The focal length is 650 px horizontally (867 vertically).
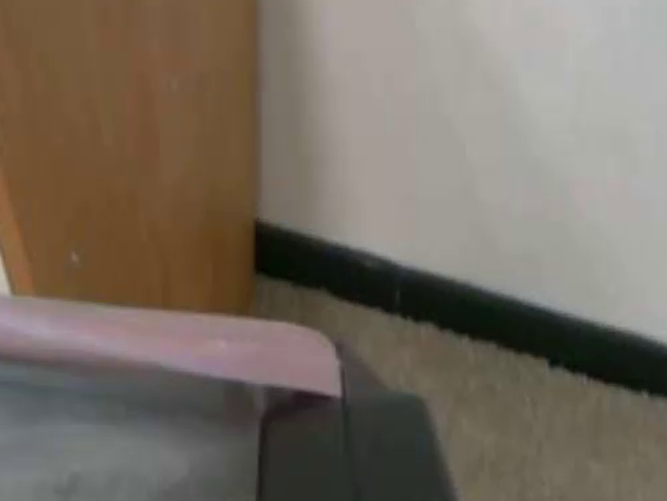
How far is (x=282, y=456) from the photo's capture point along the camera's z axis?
11.6 cm

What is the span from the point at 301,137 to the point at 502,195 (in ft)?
0.64

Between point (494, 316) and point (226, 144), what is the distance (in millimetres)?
290

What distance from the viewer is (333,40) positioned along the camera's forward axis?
58.1 cm

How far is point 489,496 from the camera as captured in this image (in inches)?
22.97

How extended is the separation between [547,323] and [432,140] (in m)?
0.17

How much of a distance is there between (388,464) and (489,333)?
560mm

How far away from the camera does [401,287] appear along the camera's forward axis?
0.66 m

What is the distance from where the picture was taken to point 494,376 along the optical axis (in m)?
0.64

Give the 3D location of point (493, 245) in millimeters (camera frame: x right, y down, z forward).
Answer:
(156, -2, 656)

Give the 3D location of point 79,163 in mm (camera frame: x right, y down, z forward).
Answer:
(-128, -33, 321)

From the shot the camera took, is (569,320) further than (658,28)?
Yes

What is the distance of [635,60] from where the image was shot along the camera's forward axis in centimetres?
53.4

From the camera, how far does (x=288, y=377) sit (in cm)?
13.8

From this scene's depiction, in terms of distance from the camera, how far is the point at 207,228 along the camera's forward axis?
53.1 cm

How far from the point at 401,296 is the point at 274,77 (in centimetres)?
20.4

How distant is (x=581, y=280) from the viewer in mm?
648

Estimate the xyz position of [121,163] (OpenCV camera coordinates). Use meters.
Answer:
(-0.121, -0.037, 0.365)

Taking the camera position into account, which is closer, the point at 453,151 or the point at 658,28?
the point at 658,28

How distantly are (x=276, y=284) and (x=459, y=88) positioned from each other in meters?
0.24
